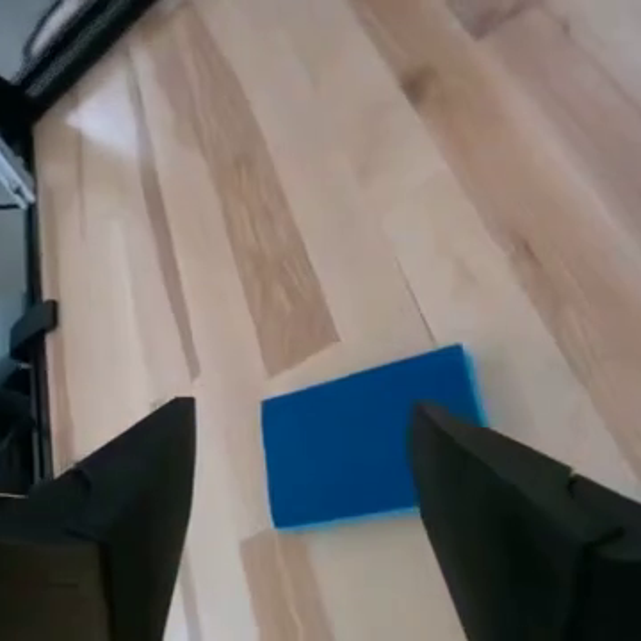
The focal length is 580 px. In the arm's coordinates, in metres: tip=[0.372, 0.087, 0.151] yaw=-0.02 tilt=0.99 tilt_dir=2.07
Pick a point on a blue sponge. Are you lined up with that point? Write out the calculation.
Blue sponge: at (333, 426)
Where the gripper would land if it went straight down: (525, 516)
Error right in the image ~ -0.073 m
Error up in the image ~ 0.045 m
Image right, in the arm's axes = (cos(yaw), sin(yaw)) = (cos(-0.02), sin(-0.02)) = (1.000, -0.020)
Image up, in the arm's axes = (-sin(yaw), cos(yaw)) = (0.020, 1.000)
Move = error right * image right + error up * image up = -0.073 * (1.000, -0.020) + 0.045 * (0.020, 1.000) = (-0.072, 0.046) m
New position = tip + move = (0.372, 0.087) + (-0.072, 0.046) = (0.300, 0.133) m
Distance to move = sqrt((-0.072)**2 + 0.046**2) = 0.085 m
Lined up (within 0.02 m)? 0.085 >= 0.02, so no
